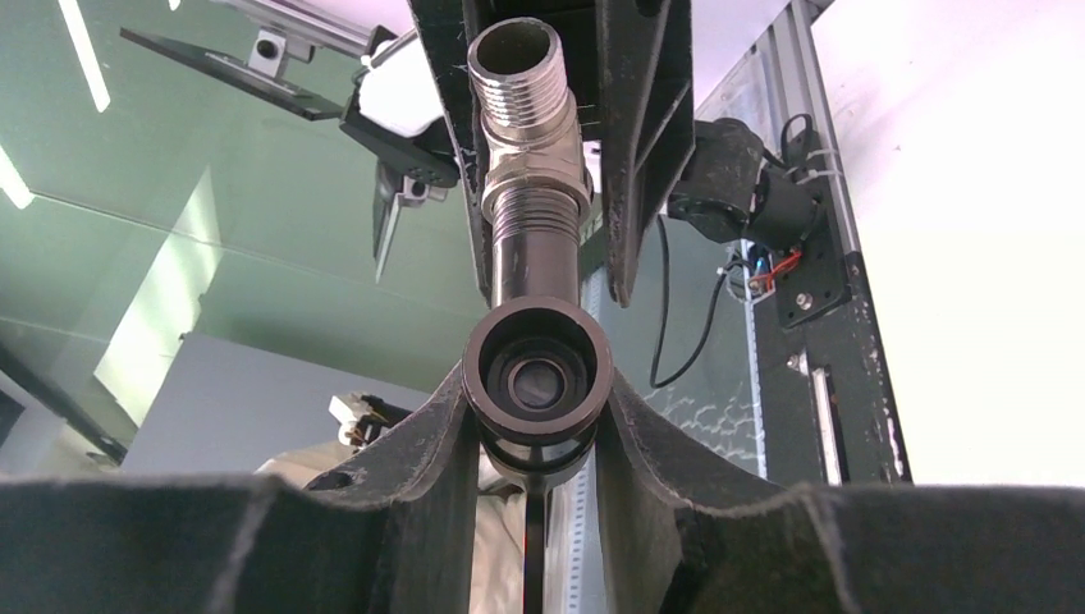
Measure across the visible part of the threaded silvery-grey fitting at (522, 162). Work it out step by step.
Actual span ≈ 2.2 cm
Opposite edges: (490, 165), (582, 157)
Span in pixels = √((582 - 490)² + (165 - 157)²) = 92 px
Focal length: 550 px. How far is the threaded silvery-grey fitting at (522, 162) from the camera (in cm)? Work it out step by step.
Depth = focal length × actual span / span in pixels = 550 × 2.2 / 92 = 13.2 cm
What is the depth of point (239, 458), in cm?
174.1
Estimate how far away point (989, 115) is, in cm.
37.5
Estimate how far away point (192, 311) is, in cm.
184.2
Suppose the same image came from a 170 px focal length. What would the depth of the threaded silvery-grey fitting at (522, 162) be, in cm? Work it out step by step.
Depth = focal length × actual span / span in pixels = 170 × 2.2 / 92 = 4.1 cm
